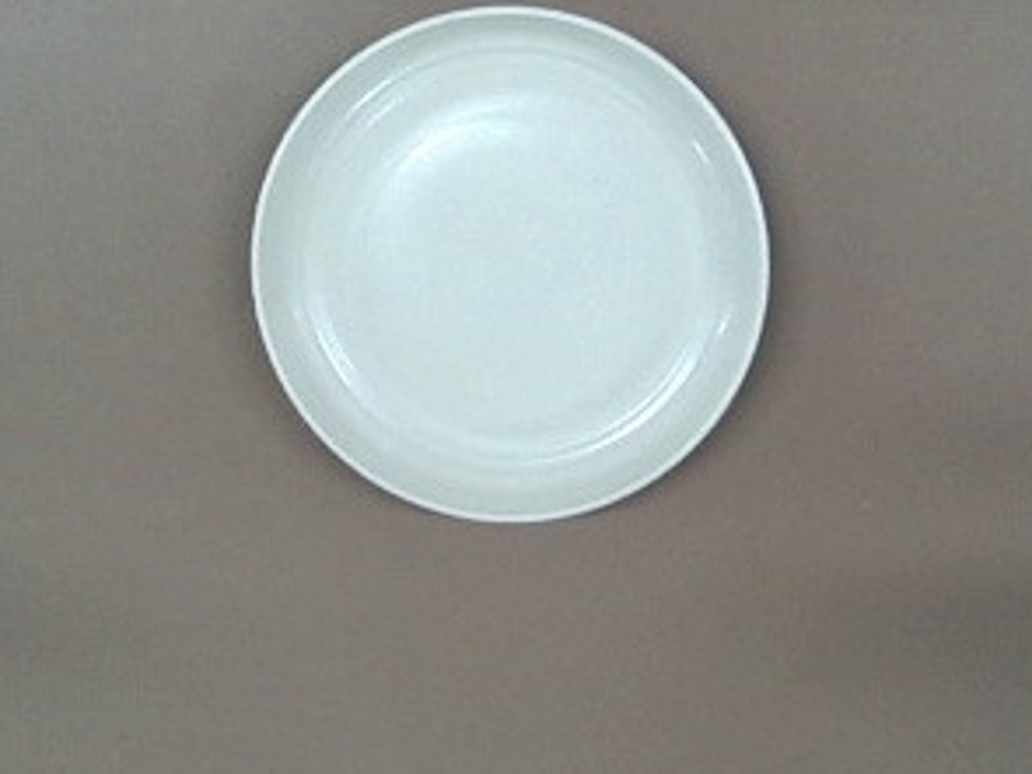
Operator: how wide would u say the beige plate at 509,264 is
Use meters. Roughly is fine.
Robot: Around 0.20 m across.
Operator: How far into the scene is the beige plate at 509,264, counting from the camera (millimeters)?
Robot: Depth: 539 mm.
